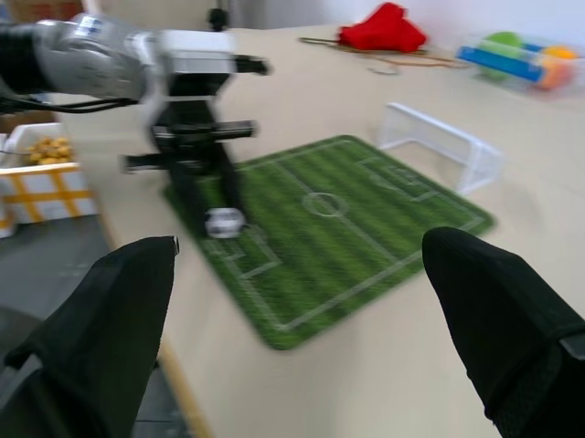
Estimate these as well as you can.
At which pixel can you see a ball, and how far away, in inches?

x=224, y=222, 9.8 in

